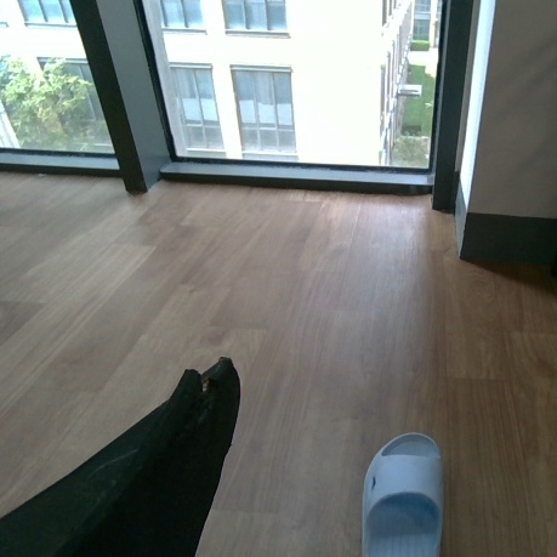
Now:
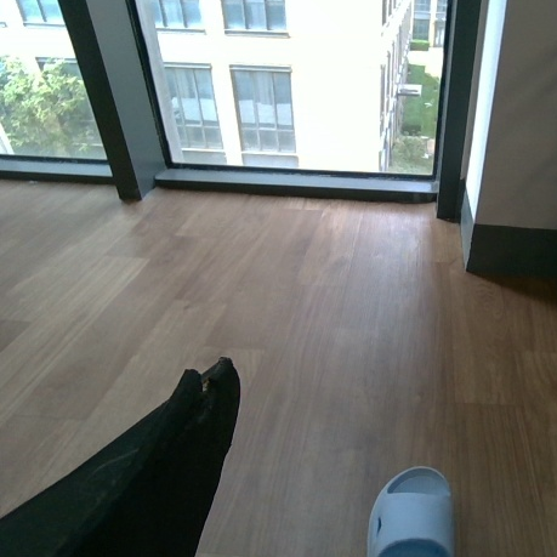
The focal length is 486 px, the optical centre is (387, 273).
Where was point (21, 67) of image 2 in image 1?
[22, 67]
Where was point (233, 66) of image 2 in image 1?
[234, 66]
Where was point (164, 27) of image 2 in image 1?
[165, 27]
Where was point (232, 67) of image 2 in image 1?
[233, 67]
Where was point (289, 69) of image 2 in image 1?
[289, 69]
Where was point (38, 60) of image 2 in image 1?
[39, 59]
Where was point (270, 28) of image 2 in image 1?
[270, 28]
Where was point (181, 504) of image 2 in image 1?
on the gripper
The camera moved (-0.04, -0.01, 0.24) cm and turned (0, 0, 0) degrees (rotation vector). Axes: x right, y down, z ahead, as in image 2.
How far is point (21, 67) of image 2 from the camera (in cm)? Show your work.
In image 1: (22, 67)
Lens distortion: small
With the camera's turn undone = (22, 67) rotated by (0, 0, 0) degrees = (22, 67)
Disparity in x = 22 - 21 = 1 px, too small to triangulate
Depth ~ 143.2 cm
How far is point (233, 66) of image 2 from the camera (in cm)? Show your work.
In image 1: (234, 66)
Lens distortion: small
With the camera's turn undone = (234, 66) rotated by (0, 0, 0) degrees = (234, 66)
Disparity in x = 234 - 233 = 1 px, too small to triangulate
Depth ~ 136.4 cm
